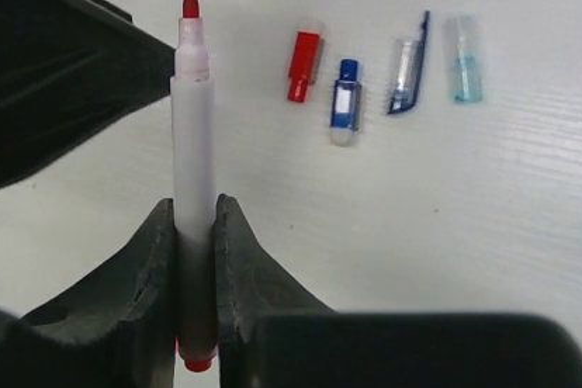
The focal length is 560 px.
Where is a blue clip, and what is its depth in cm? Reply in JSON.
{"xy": [346, 96], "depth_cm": 26.0}
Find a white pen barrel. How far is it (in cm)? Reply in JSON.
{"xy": [193, 96], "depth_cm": 11.9}
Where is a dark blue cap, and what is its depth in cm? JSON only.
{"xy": [349, 68], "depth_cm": 26.2}
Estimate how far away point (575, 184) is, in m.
0.230
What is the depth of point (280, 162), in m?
0.280
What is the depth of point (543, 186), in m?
0.234
